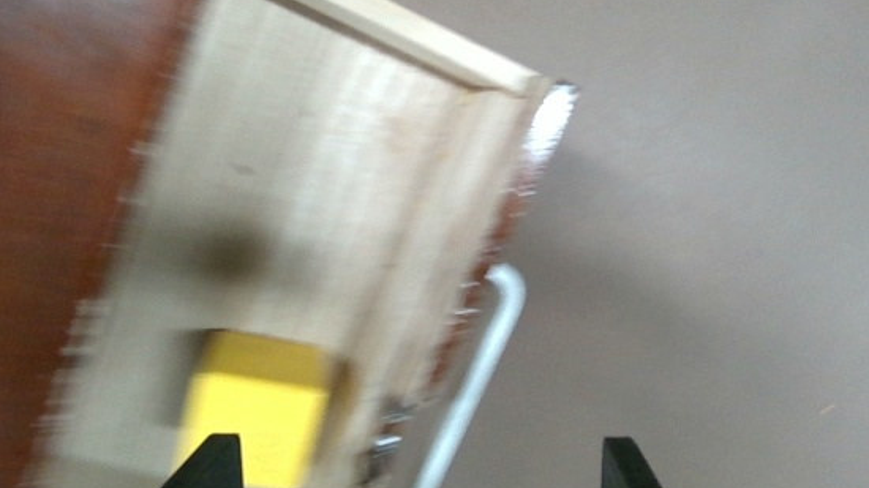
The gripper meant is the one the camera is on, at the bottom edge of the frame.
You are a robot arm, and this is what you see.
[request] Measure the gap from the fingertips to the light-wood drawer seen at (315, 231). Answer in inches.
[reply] Approximately 6.0 in.
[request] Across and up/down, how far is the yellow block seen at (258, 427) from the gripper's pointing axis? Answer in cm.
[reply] The gripper should go 7.7 cm left and 2.8 cm down.
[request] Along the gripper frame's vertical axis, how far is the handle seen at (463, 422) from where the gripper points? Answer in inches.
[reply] In gripper coordinates, the vertical correction needed to align with the handle seen at (463, 422) is 4.0 in down.
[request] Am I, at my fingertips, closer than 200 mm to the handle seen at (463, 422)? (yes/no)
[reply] no
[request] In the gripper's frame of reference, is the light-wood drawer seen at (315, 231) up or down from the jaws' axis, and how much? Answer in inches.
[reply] Shift 2.1 in up.
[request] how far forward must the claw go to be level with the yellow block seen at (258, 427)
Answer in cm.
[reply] Looks like 9.7 cm.
